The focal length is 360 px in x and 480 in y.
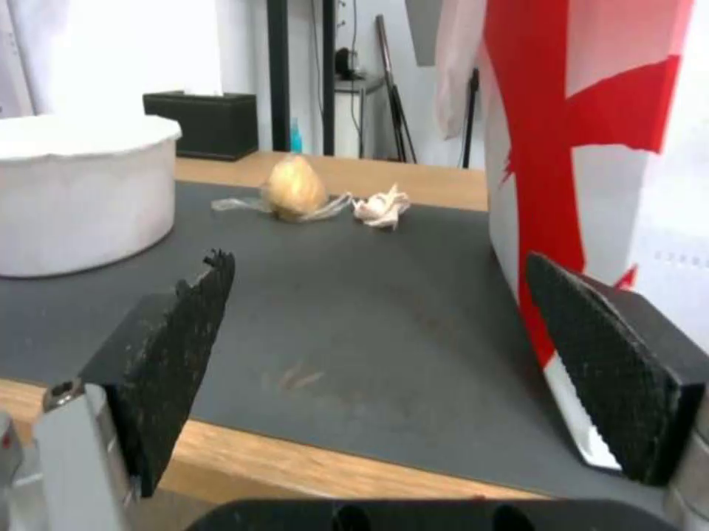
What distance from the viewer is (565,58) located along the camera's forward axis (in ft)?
0.653

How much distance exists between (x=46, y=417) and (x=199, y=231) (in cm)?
41.9

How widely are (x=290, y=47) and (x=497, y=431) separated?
1.263m

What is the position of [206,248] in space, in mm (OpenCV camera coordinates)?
(-173, -13, 417)

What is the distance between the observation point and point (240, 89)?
3.040 ft

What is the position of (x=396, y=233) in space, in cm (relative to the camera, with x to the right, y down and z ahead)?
(5.4, -2.9, 47.2)

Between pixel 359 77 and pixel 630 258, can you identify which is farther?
pixel 359 77

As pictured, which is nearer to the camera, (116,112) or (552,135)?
(552,135)

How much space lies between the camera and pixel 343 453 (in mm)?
216

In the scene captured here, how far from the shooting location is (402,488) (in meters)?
0.201

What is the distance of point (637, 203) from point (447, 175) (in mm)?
571

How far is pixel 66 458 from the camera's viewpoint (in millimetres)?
61

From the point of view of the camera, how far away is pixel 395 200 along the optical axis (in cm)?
49.8

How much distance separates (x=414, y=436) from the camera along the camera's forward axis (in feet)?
0.740

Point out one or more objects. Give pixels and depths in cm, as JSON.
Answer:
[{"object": "bag", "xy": [590, 110], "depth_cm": 19.0}, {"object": "bowl", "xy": [80, 192], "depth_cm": 32.8}, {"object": "crumpled napkin", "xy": [380, 207], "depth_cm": 49.7}]

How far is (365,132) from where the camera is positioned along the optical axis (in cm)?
204.5

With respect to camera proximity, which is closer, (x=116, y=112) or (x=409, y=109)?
(x=116, y=112)

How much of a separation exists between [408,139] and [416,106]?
21.4 cm
